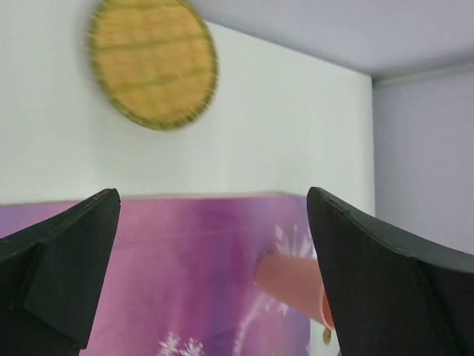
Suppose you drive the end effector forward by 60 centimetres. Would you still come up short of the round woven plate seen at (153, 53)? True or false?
False
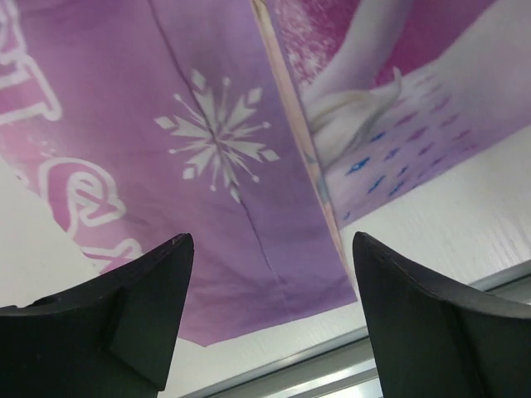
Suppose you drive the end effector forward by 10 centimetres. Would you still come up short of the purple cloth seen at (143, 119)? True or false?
False
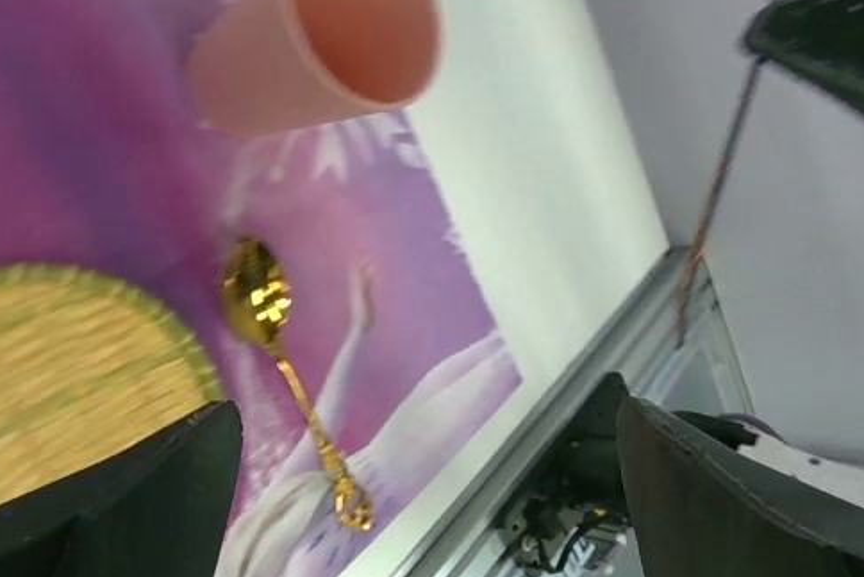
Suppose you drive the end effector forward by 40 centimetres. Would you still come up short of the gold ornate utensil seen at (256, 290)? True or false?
False
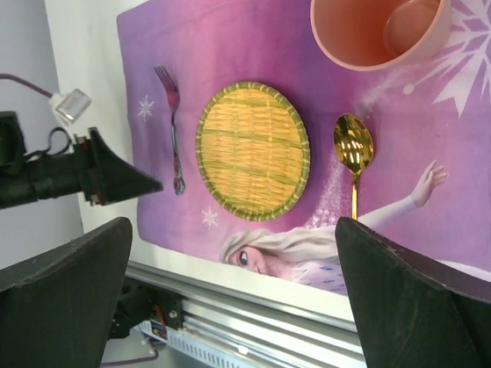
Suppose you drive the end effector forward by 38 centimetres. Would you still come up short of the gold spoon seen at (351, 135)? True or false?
False
